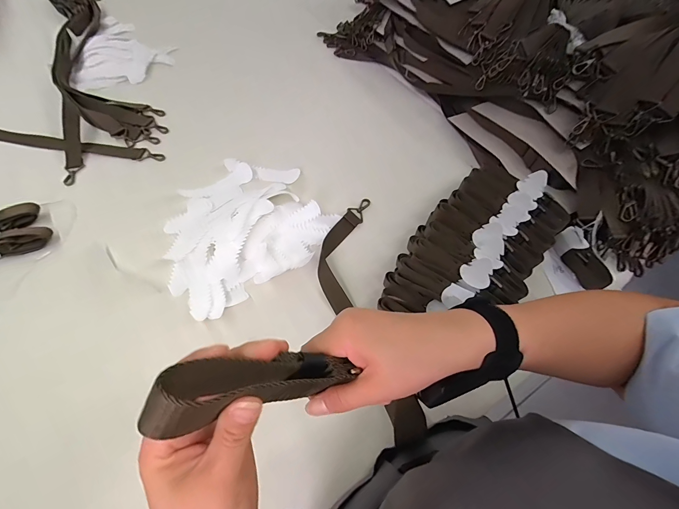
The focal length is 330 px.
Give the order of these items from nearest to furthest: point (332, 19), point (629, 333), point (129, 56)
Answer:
point (629, 333) → point (129, 56) → point (332, 19)

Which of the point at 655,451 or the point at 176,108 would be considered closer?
the point at 655,451

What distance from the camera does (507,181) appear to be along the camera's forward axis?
665 millimetres

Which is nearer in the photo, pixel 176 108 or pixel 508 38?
pixel 508 38

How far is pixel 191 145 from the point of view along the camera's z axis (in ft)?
2.718

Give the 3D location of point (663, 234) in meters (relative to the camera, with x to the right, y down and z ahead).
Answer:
(0.606, -0.037, 0.615)

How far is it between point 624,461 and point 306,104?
3.212ft

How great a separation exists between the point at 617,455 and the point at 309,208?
59.7 centimetres

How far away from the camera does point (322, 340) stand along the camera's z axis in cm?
23.9

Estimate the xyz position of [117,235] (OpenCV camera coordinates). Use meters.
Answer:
(-0.455, -0.038, 0.670)

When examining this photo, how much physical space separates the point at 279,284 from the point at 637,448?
1.672 ft

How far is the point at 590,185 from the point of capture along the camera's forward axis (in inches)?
25.42

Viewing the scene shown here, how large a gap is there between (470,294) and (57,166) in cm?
94.1

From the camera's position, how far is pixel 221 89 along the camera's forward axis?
3.166 ft

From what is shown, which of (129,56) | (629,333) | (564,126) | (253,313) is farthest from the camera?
(129,56)

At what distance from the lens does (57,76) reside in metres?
0.900

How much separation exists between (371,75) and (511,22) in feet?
1.219

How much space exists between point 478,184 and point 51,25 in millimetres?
1483

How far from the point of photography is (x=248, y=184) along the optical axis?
0.751 metres

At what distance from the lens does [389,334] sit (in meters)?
0.230

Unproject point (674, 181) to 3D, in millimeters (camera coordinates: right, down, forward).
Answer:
(622, -135, 609)

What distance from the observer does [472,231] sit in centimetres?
58.3

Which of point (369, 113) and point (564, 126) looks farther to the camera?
point (369, 113)
